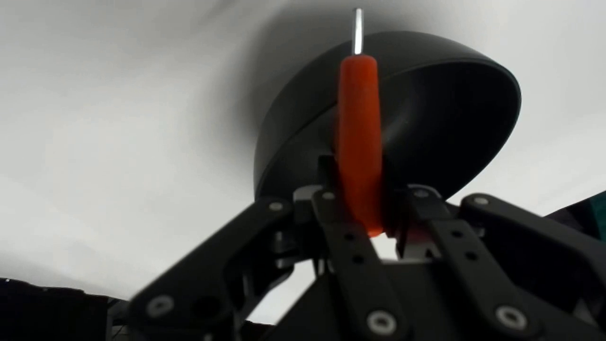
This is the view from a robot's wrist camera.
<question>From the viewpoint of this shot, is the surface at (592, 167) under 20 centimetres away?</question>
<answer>no</answer>
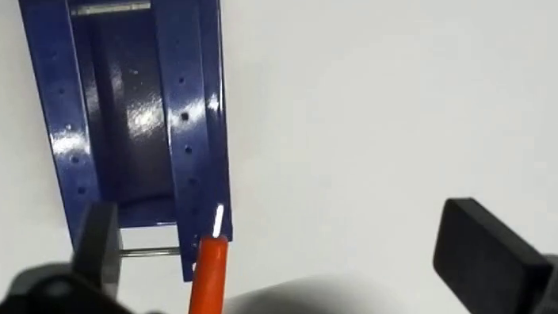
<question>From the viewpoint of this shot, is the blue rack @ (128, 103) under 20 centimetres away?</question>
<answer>no</answer>
